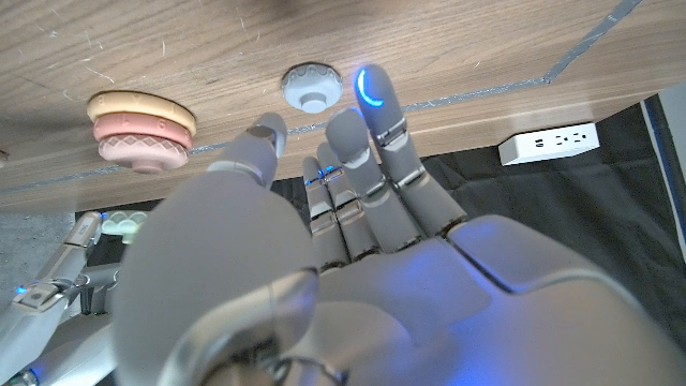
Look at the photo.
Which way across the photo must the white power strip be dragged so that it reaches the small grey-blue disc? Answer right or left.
left
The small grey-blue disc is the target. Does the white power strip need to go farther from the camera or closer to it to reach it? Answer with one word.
closer
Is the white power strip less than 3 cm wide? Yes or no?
no
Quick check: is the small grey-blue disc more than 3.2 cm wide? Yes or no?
yes
